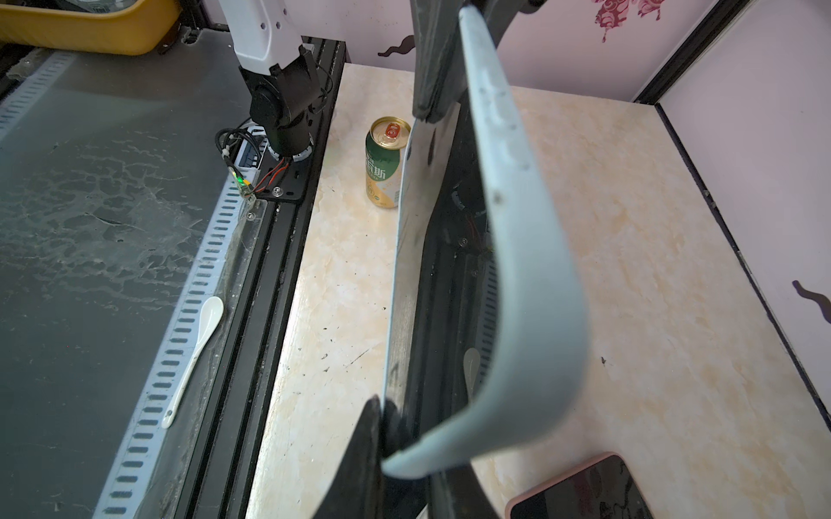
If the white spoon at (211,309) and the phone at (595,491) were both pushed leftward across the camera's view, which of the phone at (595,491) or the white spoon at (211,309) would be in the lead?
The white spoon.
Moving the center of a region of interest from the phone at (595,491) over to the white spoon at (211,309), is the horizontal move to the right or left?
Left.
